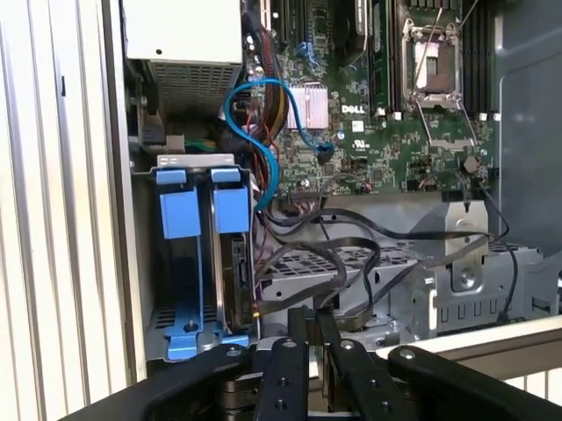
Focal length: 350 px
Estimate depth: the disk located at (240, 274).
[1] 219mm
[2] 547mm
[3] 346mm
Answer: 1
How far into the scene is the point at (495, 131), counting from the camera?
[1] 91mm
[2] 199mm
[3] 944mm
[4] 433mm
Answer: 4
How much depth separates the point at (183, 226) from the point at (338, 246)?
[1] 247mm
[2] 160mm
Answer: 2
